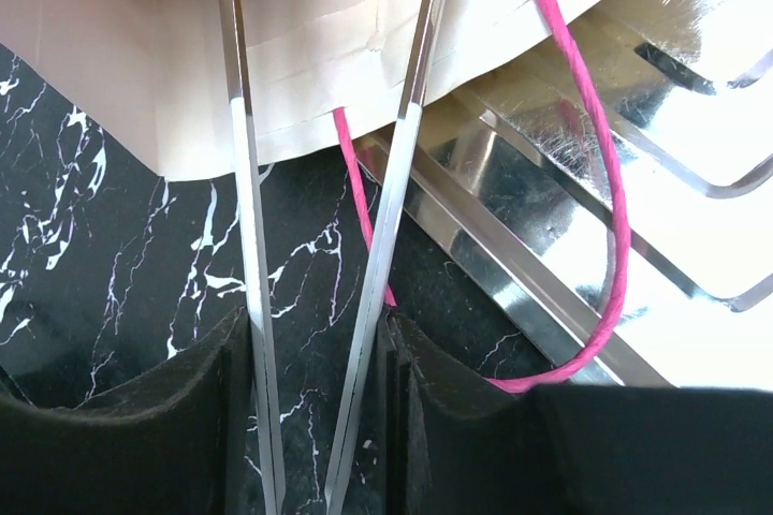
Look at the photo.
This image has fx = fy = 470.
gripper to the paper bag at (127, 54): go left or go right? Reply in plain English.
Aligning the TCP with the paper bag at (127, 54) requires a shift to the left.
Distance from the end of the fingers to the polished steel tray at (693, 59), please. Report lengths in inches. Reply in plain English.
The polished steel tray at (693, 59) lies roughly 5 in from the fingertips.
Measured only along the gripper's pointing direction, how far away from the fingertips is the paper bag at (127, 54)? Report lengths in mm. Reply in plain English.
Ignoring sideways offset, the paper bag at (127, 54) is ahead of the fingertips along the approach axis by 83 mm.
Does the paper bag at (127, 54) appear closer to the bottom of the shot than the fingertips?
No.
